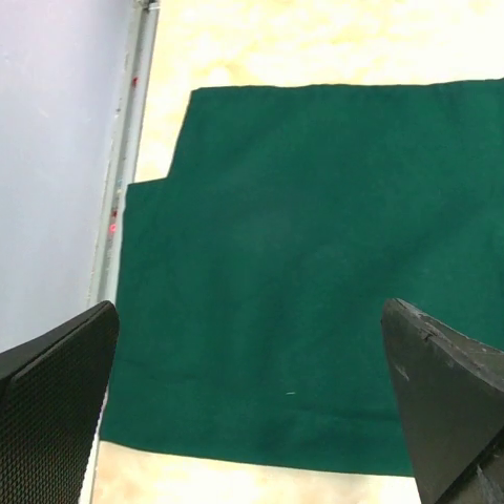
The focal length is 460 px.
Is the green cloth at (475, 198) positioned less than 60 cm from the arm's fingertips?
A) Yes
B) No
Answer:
A
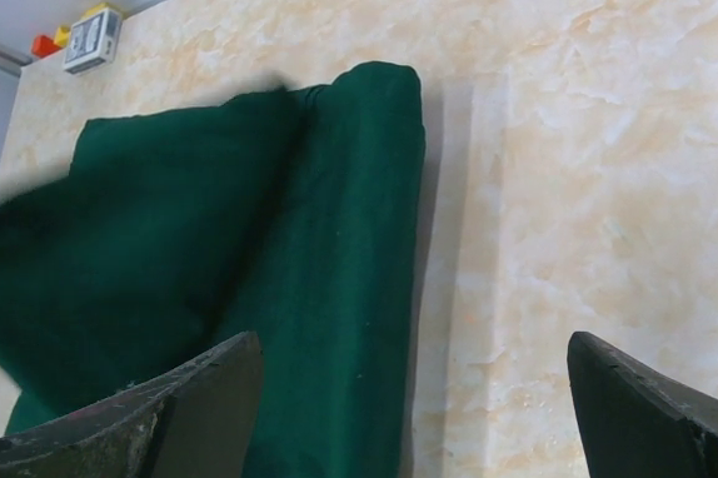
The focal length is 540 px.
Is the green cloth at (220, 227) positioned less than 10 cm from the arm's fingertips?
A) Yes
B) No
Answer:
B
